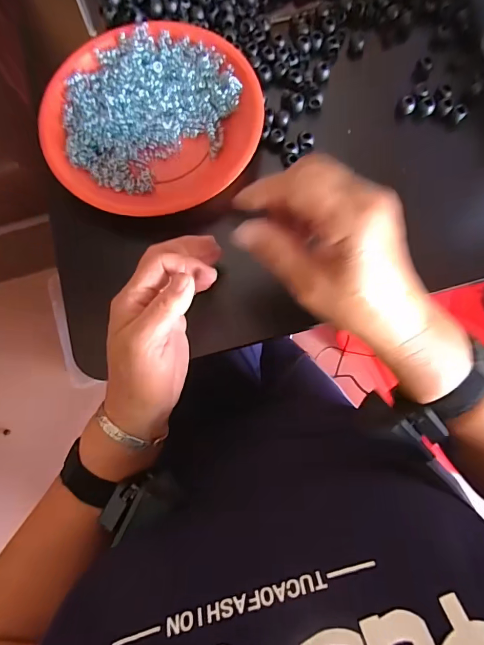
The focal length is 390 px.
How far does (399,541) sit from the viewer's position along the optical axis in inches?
9.77

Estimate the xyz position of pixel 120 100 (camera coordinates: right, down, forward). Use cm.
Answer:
(-11.3, -20.5, 36.3)

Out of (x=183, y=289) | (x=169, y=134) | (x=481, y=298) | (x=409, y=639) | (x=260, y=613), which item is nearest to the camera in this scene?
(x=409, y=639)

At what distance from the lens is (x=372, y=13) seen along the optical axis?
38.7 cm

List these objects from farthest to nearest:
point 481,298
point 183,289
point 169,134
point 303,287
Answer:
point 481,298 > point 169,134 > point 183,289 > point 303,287

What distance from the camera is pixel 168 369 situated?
0.268m

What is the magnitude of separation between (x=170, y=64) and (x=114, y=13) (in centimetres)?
7.7

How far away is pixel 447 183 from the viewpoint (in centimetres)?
47.1

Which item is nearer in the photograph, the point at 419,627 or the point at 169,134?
the point at 419,627

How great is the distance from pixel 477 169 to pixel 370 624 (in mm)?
465

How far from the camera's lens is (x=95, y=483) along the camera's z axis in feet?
0.912

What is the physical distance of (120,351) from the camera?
0.256 meters

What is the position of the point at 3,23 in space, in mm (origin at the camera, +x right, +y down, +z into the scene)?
(-296, -371, 486)

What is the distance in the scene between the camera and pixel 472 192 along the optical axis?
1.503ft

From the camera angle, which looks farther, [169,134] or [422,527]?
[169,134]

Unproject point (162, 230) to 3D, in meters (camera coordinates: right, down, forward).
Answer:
(-0.094, -0.109, 0.463)

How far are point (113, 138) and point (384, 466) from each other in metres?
0.356

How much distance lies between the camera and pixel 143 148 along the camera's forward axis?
1.187 feet

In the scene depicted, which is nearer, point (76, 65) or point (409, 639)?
point (409, 639)

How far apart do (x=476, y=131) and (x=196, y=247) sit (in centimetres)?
35.6

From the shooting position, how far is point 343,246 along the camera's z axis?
8.38 inches

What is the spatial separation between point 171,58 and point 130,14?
5.9 centimetres

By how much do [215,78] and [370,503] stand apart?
1.245 ft
